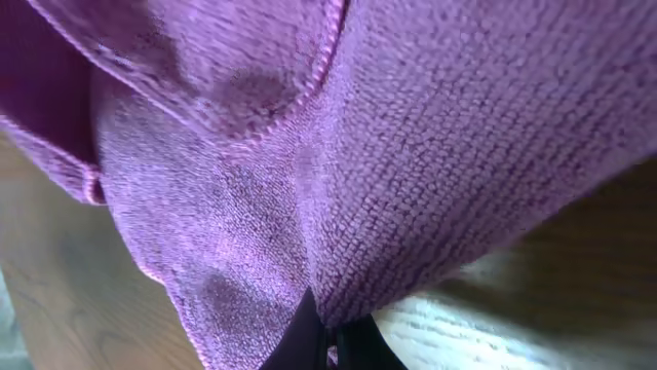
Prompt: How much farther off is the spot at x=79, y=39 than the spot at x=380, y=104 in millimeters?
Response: 36 millimetres.

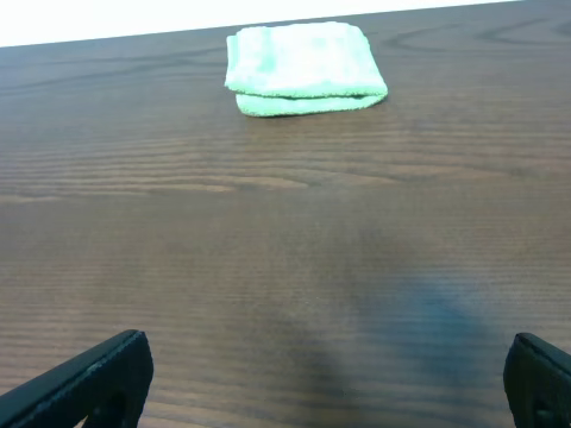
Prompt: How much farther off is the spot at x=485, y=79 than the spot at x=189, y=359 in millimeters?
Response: 147 millimetres.

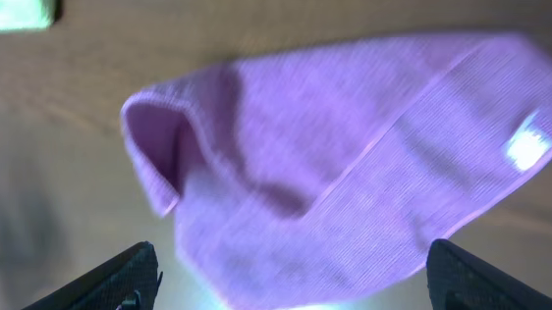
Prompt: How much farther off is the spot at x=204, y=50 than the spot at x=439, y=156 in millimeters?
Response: 76 millimetres.

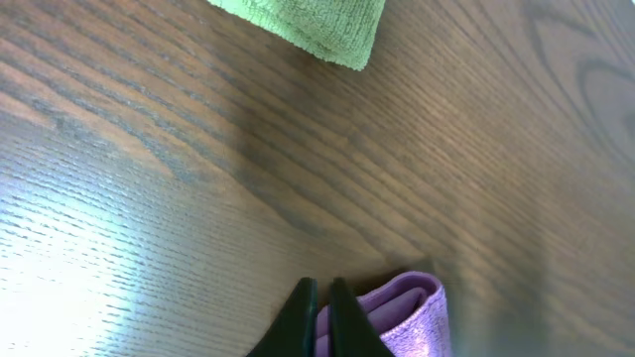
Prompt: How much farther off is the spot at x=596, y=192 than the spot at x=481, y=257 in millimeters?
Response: 60 millimetres.

